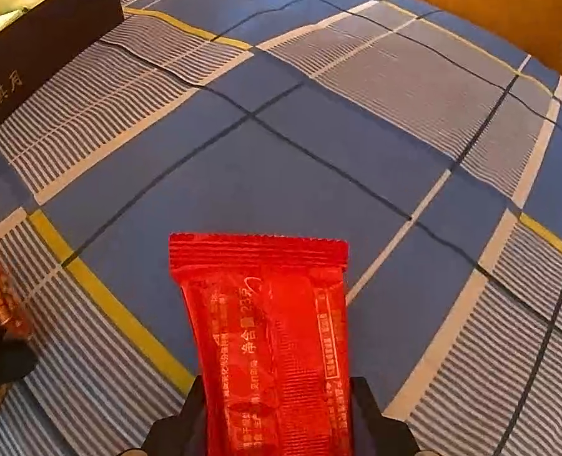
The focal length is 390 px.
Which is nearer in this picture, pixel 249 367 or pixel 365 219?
pixel 249 367

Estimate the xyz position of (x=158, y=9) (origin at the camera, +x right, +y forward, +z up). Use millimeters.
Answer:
(-98, 270, 185)

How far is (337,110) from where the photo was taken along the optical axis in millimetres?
199

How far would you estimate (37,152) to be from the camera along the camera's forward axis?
17.4 cm

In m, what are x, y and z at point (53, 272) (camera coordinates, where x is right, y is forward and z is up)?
(-0.093, 0.136, -0.015)

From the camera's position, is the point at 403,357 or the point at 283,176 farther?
the point at 283,176

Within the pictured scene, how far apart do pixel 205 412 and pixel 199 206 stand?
8.8 centimetres

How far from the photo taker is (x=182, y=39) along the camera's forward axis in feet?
0.782

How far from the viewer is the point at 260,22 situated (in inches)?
10.01

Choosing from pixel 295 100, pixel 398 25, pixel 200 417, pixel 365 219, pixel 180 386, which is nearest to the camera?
pixel 200 417

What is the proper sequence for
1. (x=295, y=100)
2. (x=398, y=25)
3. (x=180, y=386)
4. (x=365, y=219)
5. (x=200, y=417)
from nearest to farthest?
(x=200, y=417)
(x=180, y=386)
(x=365, y=219)
(x=295, y=100)
(x=398, y=25)

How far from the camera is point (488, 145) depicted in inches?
7.59

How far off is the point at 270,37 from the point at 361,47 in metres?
0.061

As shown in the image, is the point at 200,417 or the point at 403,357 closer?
the point at 200,417

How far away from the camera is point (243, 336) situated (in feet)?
0.367

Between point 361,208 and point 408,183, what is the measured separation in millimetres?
30

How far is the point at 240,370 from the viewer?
0.347 feet

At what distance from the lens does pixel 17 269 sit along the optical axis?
135mm

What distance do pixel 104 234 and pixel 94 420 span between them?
75 mm

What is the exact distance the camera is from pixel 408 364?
0.406 feet

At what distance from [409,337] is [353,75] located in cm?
16.0

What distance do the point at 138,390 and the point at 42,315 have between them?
51 mm

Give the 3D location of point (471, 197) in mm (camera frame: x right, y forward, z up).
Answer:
(92, 170, 17)
